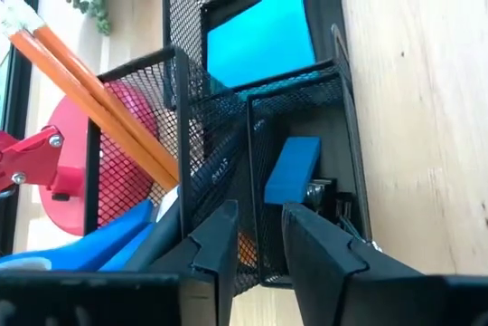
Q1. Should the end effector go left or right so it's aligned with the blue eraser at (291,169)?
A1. Looks like right.

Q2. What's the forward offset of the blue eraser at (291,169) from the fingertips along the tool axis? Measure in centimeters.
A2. It's 5.6 centimeters.

